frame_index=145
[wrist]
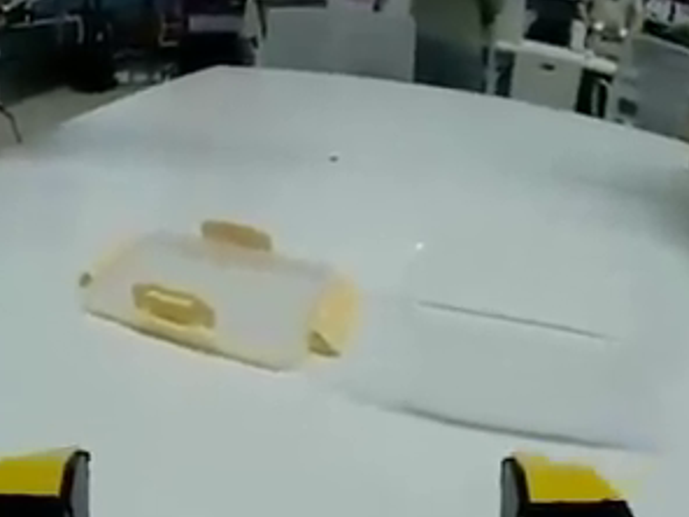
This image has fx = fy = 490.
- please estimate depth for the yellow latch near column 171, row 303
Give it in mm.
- ~297 mm
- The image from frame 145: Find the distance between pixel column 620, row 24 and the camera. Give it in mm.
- ~3419 mm
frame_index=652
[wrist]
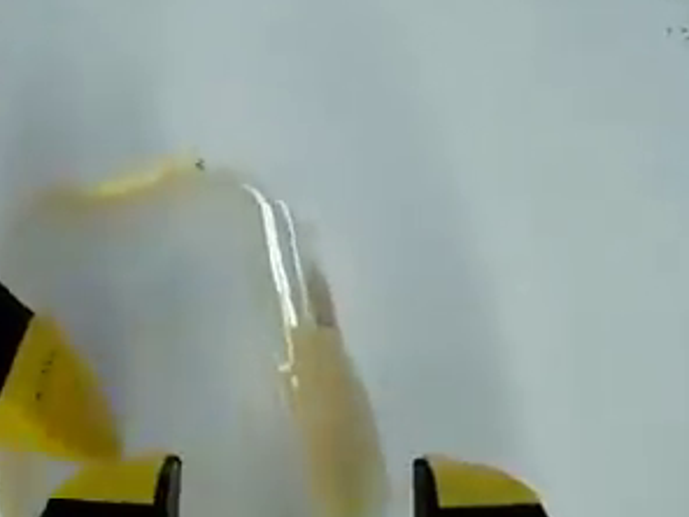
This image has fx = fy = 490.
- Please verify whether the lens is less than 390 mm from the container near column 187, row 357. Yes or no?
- Yes
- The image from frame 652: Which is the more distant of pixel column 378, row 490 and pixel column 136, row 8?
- Pixel column 136, row 8
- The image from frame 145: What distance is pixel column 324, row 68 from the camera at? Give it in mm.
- ~1479 mm
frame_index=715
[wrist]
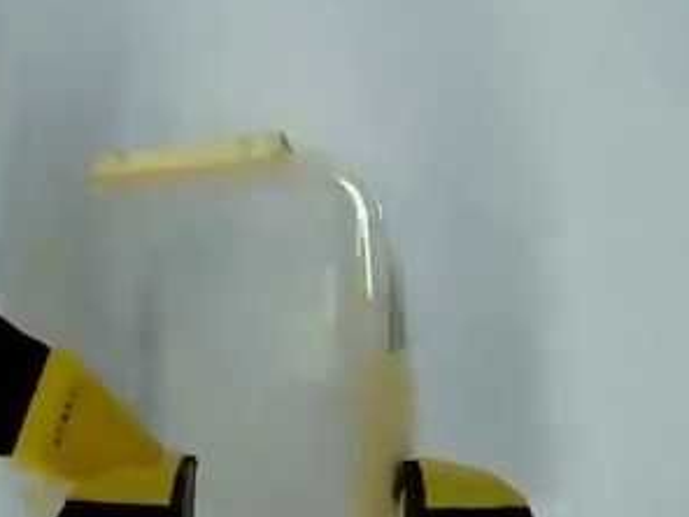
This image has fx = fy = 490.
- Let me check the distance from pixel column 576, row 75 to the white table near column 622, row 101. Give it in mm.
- ~25 mm
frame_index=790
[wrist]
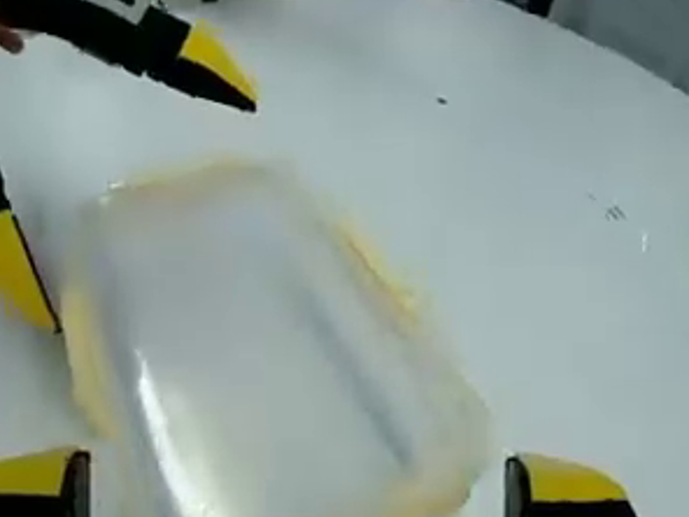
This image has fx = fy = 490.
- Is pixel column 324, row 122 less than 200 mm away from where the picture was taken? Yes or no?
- No
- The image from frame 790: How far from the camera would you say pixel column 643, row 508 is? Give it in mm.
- ~185 mm
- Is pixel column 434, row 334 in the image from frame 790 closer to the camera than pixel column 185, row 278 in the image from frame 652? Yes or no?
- No
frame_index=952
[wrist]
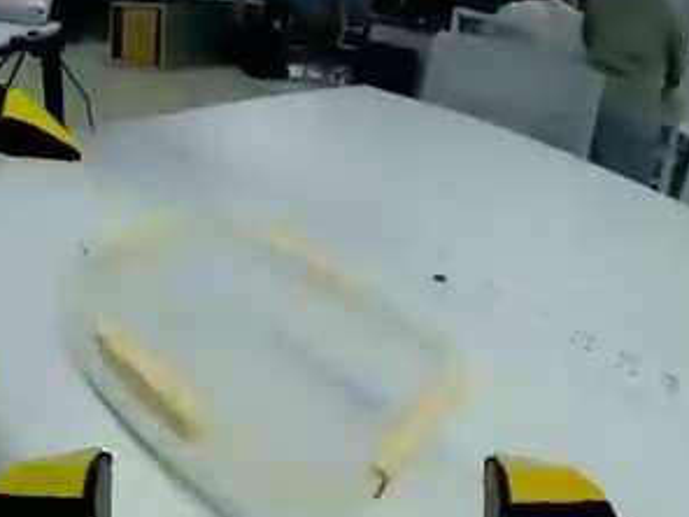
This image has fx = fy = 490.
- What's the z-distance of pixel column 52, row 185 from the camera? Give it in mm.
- ~443 mm
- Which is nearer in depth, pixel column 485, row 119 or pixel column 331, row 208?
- Pixel column 331, row 208
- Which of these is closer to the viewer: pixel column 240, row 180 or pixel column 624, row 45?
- Pixel column 240, row 180
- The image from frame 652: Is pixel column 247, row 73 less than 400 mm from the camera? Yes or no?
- Yes
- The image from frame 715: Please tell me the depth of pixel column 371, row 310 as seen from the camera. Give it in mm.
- ~196 mm
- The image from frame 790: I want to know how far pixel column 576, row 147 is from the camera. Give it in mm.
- ~456 mm
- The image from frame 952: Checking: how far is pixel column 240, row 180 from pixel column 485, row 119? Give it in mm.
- ~939 mm
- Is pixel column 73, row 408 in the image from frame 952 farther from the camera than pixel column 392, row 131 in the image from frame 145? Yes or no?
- No
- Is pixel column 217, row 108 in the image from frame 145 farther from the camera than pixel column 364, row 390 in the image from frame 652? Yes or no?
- Yes
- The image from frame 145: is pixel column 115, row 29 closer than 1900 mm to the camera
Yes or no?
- No
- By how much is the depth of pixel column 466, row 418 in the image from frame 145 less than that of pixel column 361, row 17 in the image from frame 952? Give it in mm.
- 4295 mm
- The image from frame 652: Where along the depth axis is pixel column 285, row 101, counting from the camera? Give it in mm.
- ~242 mm
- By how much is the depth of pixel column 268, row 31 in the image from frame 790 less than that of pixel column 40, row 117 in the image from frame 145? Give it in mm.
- 3021 mm
